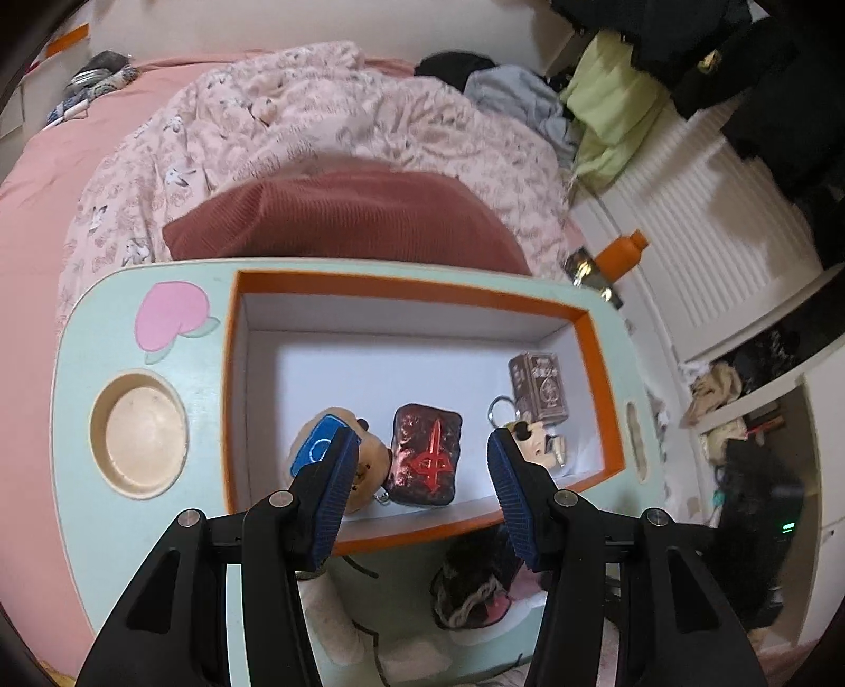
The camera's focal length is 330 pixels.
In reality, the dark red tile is 0.038 m wide.
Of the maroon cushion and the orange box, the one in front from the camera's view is the orange box.
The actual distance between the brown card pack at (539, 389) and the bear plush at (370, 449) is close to 0.137 m.
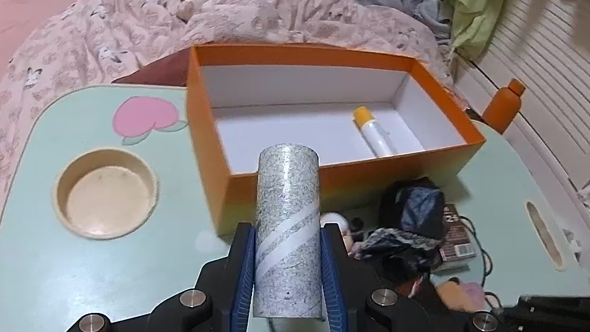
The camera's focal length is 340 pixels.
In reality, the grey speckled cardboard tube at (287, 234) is 0.021 m wide.
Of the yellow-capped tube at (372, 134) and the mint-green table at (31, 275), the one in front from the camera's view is the mint-green table.
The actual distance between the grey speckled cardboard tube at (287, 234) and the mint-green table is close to 0.172 m.
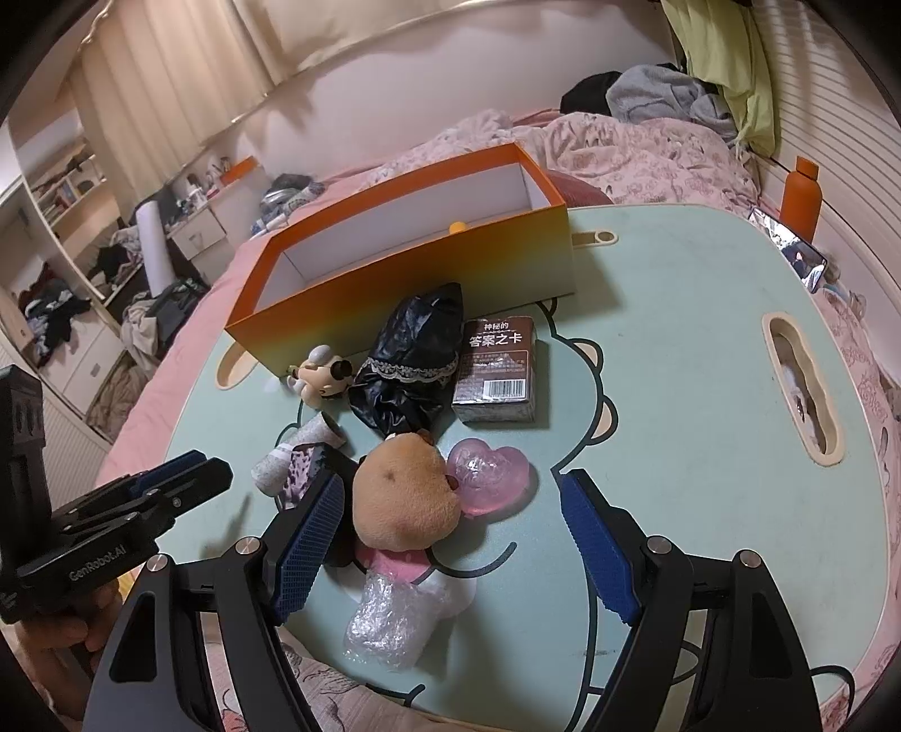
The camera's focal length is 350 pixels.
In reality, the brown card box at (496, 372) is 0.039 m wide.
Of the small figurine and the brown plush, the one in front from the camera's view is the brown plush.
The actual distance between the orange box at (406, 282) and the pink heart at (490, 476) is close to 0.117 m.
